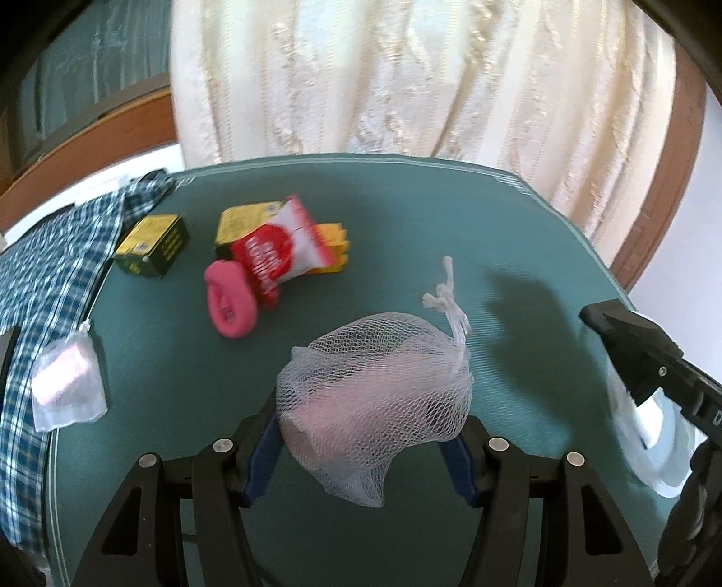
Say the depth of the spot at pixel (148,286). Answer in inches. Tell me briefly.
Roughly 8.5 inches.

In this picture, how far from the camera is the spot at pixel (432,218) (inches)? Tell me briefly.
The camera is 12.9 inches from the spot at pixel (432,218).

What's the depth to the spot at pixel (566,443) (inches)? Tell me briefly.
About 6.2 inches from the camera.

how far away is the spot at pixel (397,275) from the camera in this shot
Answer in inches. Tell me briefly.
Roughly 10.0 inches from the viewpoint.

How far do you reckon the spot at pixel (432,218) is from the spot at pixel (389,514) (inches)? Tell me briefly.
approx 12.5 inches

